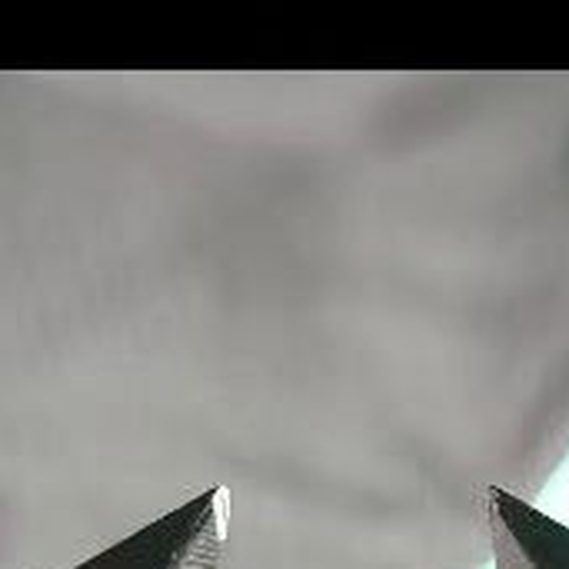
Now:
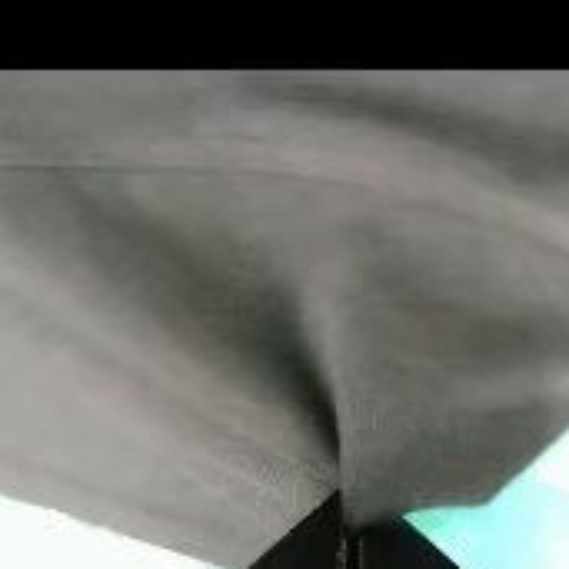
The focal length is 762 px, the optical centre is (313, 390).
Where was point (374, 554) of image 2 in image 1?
on the gripper
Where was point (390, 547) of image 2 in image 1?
on the gripper
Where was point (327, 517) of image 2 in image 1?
on the gripper
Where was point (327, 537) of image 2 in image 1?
on the gripper
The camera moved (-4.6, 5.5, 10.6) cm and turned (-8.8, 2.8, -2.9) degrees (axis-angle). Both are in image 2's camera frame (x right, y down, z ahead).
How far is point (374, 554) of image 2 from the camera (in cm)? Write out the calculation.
Match in image 1: it moves with the camera, so can't triangulate
Estimated depth ≈ 13.2 cm
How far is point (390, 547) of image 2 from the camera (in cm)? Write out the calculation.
Match in image 1: it moves with the camera, so can't triangulate
Estimated depth ≈ 13.3 cm
